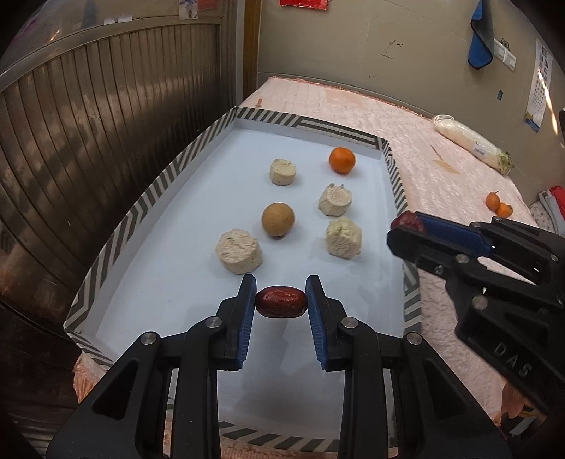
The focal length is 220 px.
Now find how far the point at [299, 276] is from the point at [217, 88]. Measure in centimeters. 61.1
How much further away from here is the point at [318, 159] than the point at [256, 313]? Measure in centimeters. 12.0
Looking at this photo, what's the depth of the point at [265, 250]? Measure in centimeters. 17.4
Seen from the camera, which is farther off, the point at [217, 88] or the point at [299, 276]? point at [217, 88]
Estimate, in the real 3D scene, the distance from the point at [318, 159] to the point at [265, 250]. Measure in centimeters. 15.1
